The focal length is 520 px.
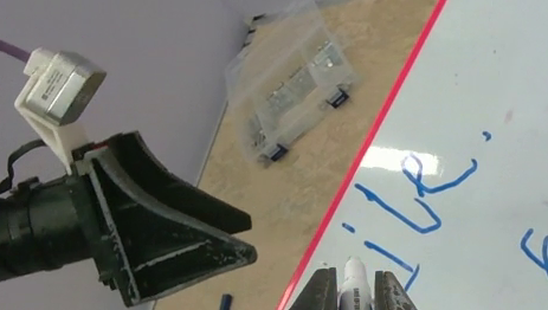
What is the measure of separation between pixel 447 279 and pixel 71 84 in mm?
280

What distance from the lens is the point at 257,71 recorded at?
0.865 meters

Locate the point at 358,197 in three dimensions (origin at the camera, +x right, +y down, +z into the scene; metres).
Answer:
(0.062, 0.031, 0.373)

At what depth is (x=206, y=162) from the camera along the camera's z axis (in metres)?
0.882

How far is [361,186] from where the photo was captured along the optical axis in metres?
0.374

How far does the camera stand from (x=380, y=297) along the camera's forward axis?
0.379 feet

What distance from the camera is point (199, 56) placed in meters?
0.964

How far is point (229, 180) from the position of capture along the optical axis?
81.3cm

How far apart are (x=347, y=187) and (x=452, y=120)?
9.2 cm

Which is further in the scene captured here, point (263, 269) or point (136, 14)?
point (136, 14)

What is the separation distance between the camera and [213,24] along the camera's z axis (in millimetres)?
986

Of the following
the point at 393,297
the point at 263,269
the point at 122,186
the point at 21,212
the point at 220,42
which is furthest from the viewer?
the point at 220,42

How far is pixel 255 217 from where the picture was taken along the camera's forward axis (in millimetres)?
732

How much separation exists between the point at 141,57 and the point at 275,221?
374 mm

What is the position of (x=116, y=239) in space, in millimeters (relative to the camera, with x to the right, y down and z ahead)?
(-94, 53, 333)

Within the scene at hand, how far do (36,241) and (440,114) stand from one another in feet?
0.940

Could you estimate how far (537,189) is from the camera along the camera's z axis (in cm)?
33.7

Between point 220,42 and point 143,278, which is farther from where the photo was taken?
point 220,42

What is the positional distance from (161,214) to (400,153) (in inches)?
6.69

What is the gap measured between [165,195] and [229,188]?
15.02 inches

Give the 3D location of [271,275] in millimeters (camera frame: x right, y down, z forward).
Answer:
(-2, 154, 658)

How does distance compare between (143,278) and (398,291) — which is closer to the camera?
(398,291)

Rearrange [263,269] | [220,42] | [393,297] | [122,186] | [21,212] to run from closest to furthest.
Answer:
[393,297]
[122,186]
[21,212]
[263,269]
[220,42]
